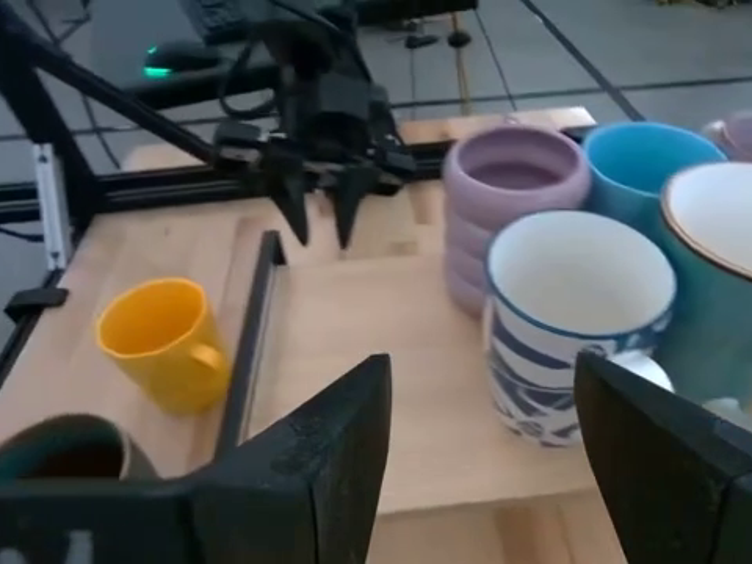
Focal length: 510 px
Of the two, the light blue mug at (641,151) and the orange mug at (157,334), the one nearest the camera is the light blue mug.
